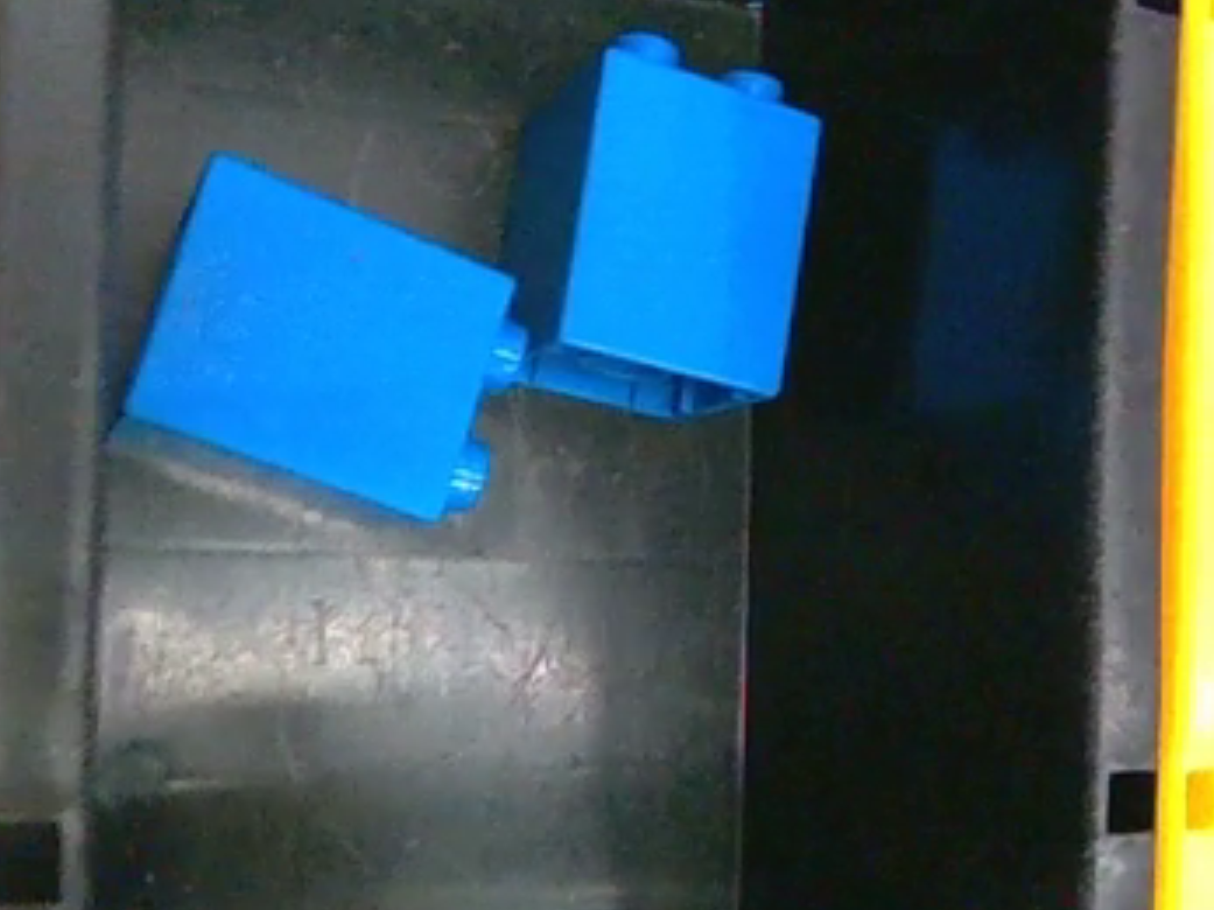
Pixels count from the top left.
Is the blue lego at column 659, row 204 less than 20 mm in width? Return a boolean.
=> False
Which vertical direction in the frame gets the black bin at column 676, row 806 over to the blue lego at column 659, row 204?
=> Up.
